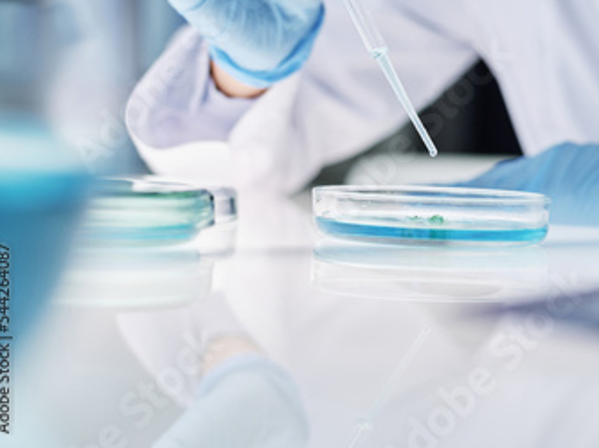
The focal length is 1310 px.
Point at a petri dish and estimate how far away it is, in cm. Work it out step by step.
Pixel: (430, 215)
Endpoints: (313, 211), (547, 220)
Apparent size = √((547 − 313)² + (220 − 211)²) = 234 px
Real size ≈ 9.5 cm
Depth = focal length × real size ÷ apparent size = 1310 × 9.5 ÷ 234 = 53.2 cm
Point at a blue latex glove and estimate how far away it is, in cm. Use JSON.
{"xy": [580, 180], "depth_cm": 67.9}
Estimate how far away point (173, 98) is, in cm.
81.9
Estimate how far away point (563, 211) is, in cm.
65.6
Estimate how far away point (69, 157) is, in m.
0.463
